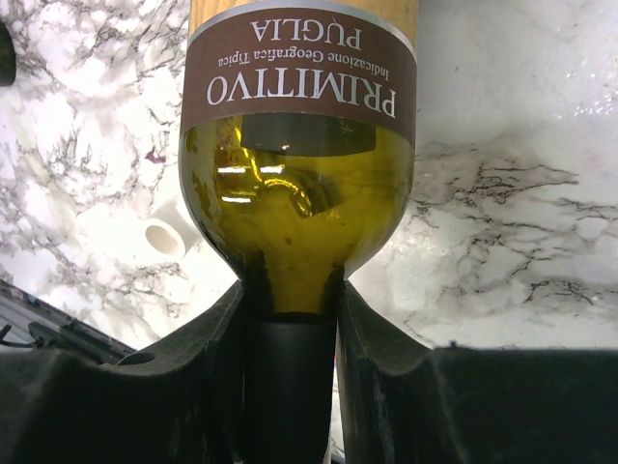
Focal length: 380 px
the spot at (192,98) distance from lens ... 10 cm
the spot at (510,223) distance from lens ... 17 cm
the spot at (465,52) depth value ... 17 cm
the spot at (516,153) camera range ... 17 cm
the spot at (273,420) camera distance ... 11 cm
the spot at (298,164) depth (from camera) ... 9 cm
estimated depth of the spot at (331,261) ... 11 cm
